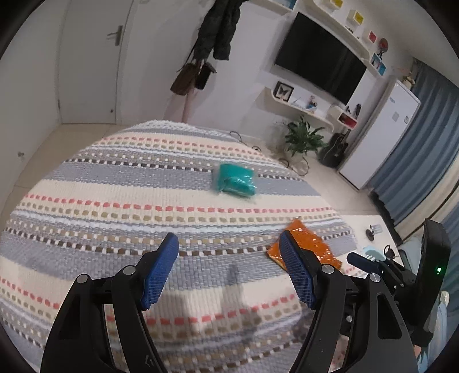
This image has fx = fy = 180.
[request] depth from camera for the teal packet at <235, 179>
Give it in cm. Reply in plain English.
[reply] Seen from the camera, the teal packet at <235, 179> lies at a depth of 23.8 centimetres.
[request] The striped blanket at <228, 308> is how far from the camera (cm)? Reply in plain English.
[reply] Relative to the camera, the striped blanket at <228, 308> sits at a depth of 14.8 centimetres.
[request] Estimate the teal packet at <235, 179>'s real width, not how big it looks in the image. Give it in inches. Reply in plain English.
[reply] The teal packet at <235, 179> is approximately 2.0 inches in width.
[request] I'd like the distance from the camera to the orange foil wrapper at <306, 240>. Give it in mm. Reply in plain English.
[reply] The orange foil wrapper at <306, 240> appears at a camera distance of 231 millimetres.
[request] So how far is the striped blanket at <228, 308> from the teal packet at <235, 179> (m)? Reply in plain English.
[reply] The teal packet at <235, 179> lies at a distance from the striped blanket at <228, 308> of about 0.161 metres.
